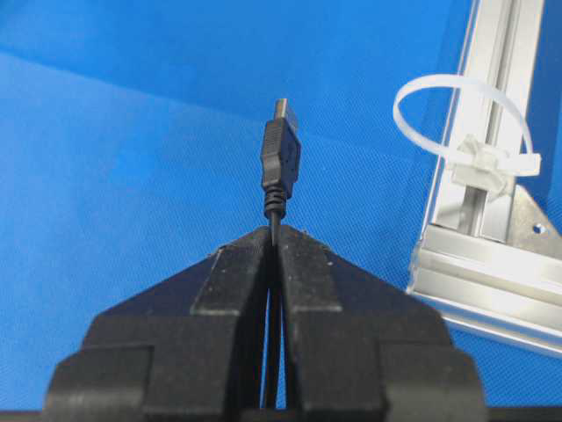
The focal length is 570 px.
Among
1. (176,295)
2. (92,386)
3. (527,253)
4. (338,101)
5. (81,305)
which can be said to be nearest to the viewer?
(92,386)

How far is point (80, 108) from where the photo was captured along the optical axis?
28.0 centimetres

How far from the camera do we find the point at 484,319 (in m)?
0.214

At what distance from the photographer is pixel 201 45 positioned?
11.61 inches

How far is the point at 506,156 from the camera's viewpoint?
22.5 centimetres

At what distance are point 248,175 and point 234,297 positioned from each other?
174mm

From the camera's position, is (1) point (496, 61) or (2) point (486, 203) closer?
(2) point (486, 203)

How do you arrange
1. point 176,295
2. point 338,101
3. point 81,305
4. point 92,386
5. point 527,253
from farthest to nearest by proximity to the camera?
point 338,101 → point 81,305 → point 527,253 → point 176,295 → point 92,386

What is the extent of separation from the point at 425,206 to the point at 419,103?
0.182 feet

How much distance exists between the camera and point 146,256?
0.247m

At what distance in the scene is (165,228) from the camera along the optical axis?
0.827 feet

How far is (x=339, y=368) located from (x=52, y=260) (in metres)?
0.204

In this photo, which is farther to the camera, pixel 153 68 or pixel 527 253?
pixel 153 68

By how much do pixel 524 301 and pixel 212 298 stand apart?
0.514ft

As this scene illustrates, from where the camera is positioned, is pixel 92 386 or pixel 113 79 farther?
pixel 113 79

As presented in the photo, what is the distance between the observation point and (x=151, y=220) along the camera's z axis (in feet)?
0.832

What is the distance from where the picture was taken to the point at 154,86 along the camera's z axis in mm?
284

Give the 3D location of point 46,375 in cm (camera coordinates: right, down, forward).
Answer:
(-9.2, 6.2, 22.7)

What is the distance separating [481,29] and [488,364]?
0.146 metres

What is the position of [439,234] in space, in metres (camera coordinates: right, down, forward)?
(0.061, 0.006, 0.216)

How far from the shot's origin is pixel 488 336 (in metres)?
0.221

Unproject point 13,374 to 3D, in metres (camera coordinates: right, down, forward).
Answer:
(-0.105, 0.062, 0.227)

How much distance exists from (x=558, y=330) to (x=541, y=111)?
0.117m
